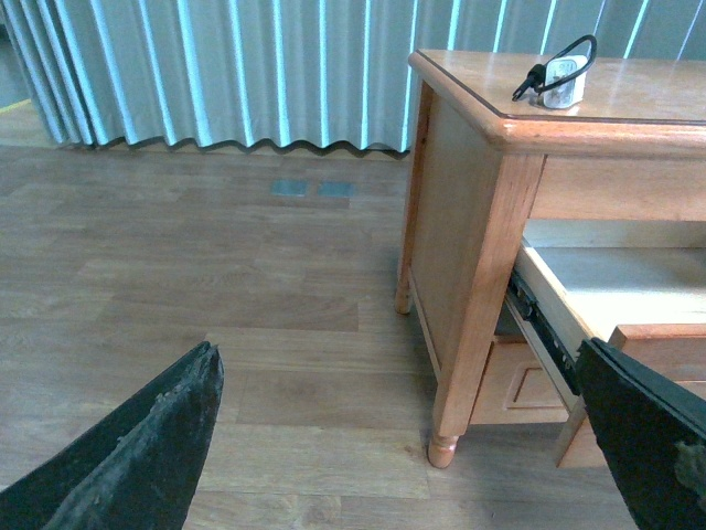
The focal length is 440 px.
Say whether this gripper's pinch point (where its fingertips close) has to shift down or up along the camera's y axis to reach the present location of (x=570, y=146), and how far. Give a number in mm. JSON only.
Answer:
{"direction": "up", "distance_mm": 120}

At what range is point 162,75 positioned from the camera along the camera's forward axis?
174.0cm

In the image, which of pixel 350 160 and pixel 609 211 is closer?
pixel 609 211

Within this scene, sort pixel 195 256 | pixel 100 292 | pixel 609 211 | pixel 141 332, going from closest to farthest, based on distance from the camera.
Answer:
pixel 609 211 → pixel 141 332 → pixel 100 292 → pixel 195 256

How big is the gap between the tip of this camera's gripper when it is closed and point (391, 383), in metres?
0.728

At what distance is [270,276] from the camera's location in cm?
109.6

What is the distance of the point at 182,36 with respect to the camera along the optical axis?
162.9 centimetres

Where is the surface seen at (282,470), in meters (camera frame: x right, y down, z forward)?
(-0.104, 0.296, 0.651)

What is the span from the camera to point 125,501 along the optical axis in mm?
64

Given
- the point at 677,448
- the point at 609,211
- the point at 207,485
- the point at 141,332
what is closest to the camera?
the point at 677,448

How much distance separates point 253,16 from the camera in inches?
64.32

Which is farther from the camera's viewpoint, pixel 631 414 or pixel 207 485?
pixel 207 485

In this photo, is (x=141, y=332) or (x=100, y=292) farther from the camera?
(x=100, y=292)

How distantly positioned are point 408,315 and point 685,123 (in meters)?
0.670

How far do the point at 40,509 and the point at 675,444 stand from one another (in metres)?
0.095

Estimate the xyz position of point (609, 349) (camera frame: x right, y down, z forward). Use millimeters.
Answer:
(54, 16, 91)

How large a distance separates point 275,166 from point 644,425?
178.9 cm

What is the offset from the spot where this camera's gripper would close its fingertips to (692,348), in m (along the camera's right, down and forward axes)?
(0.211, 0.032, 0.183)

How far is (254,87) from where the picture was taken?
1.796m

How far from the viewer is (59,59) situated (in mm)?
1656

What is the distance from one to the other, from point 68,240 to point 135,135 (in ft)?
2.770

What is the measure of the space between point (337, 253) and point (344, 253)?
0.021 m

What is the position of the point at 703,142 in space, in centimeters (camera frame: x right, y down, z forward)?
(28.8, -10.6, 35.9)

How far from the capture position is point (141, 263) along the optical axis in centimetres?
113.4

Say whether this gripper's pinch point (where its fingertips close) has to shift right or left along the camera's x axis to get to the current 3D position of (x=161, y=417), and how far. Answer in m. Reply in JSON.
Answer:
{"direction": "left", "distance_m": 0.042}

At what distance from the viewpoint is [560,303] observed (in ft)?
1.204

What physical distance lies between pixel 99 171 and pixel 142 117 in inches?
12.72
